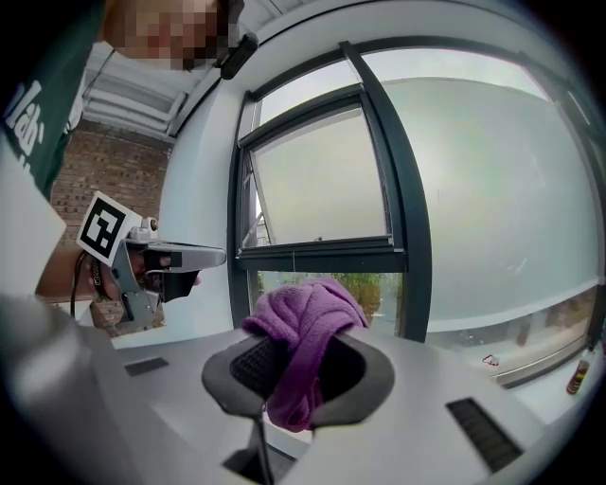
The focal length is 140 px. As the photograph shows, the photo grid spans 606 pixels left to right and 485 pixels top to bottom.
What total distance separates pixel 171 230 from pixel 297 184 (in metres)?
0.73

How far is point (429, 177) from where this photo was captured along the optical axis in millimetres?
416

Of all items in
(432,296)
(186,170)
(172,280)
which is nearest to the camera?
(172,280)

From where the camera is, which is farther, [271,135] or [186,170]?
[271,135]

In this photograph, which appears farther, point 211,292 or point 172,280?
point 211,292

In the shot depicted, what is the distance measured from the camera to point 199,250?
0.502 feet

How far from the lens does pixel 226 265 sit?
2.571 feet

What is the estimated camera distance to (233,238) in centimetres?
80.2

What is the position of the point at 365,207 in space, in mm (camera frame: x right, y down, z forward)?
(302, -187, 658)

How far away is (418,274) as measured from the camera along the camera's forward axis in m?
0.37

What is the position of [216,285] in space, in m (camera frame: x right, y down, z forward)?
(-0.492, 0.224, 0.720)

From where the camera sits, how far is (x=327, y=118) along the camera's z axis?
0.63 meters

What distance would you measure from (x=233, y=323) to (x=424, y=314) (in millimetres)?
973

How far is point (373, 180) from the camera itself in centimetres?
62.0

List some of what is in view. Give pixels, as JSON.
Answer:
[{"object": "cloth", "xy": [306, 349]}]

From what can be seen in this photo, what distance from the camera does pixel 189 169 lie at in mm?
608

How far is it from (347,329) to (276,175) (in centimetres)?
96.5

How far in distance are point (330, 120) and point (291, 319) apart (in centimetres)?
93.4
